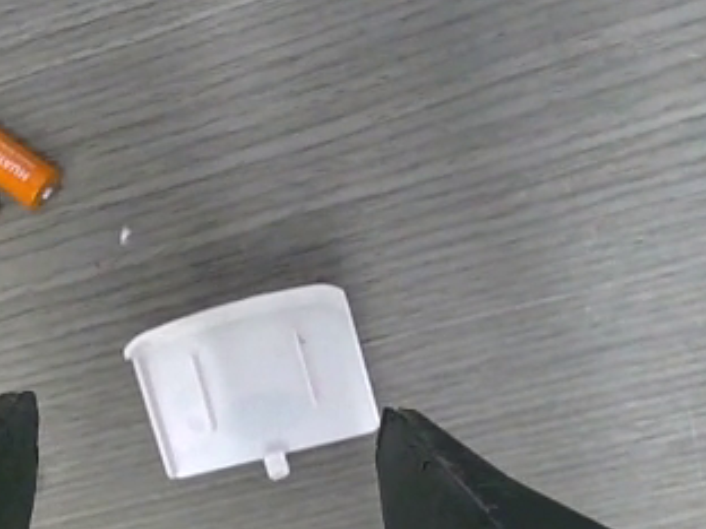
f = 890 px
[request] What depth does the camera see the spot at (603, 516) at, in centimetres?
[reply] Somewhere near 19.5cm.
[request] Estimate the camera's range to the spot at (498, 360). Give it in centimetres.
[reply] Close to 19.3cm.
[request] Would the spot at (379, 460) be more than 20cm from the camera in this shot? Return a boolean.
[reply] false
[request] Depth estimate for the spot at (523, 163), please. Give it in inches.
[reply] Roughly 7.5in.
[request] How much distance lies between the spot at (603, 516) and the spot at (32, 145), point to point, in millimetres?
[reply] Estimated: 147mm.
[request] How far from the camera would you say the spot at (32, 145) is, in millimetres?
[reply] Looks like 187mm.
